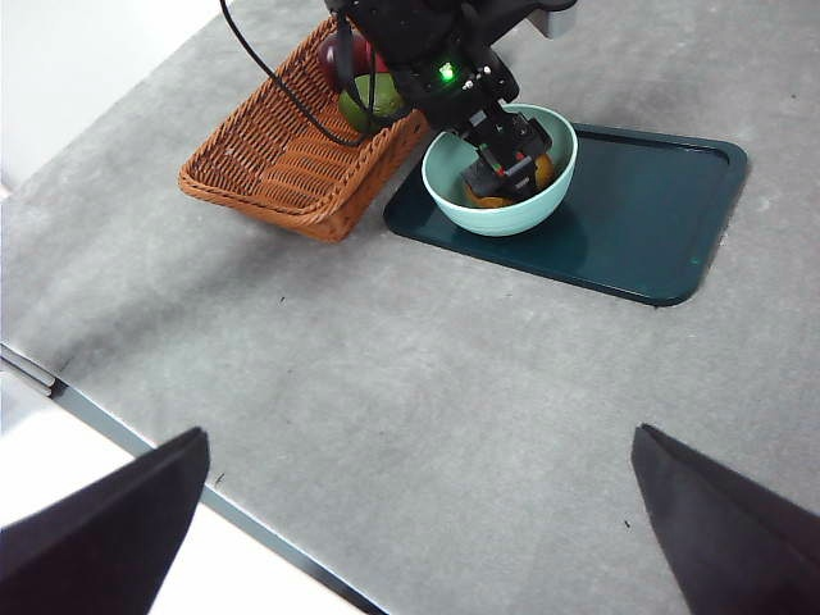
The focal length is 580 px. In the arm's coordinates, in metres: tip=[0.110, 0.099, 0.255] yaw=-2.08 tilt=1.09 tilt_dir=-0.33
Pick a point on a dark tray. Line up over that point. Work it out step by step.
Dark tray: pixel (633, 233)
Where the gripper would land: below the picture
Offset right in the picture ≈ 0.092 m
Offset up in the picture ≈ 0.263 m
Picture right, in the arm's axes = (cos(yaw), sin(yaw)) = (cos(-2.08), sin(-2.08)) = (-0.487, -0.873)
Picture up, in the arm's axes = (-sin(yaw), cos(yaw)) = (0.873, -0.487)
Move = offset right · picture right + offset up · picture up = 0.092 · (-0.487, -0.873) + 0.263 · (0.873, -0.487) = (0.185, -0.208) m
Target = tip + move = (0.110, 0.099) + (0.185, -0.208) = (0.295, -0.109) m
Distance to move = √(0.185² + (-0.208)²) = 0.278 m
Lined up before the move (within 0.02 m)? 0.278 ≥ 0.02, so no
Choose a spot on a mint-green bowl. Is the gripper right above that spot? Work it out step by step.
Mint-green bowl: pixel (451, 154)
Where the gripper would land: below the picture
Offset right in the picture ≈ -0.031 m
Offset up in the picture ≈ 0.346 m
Picture right, in the arm's axes = (cos(yaw), sin(yaw)) = (cos(-2.08), sin(-2.08)) = (-0.487, -0.873)
Picture up, in the arm's axes = (-sin(yaw), cos(yaw)) = (0.873, -0.487)
Move = offset right · picture right + offset up · picture up = -0.031 · (-0.487, -0.873) + 0.346 · (0.873, -0.487) = (0.317, -0.141) m
Target = tip + move = (0.110, 0.099) + (0.317, -0.141) = (0.427, -0.042) m
Distance to move = √(0.317² + (-0.141)²) = 0.347 m
Lined up (within 0.02 m)? 0.347 ≥ 0.02, so no
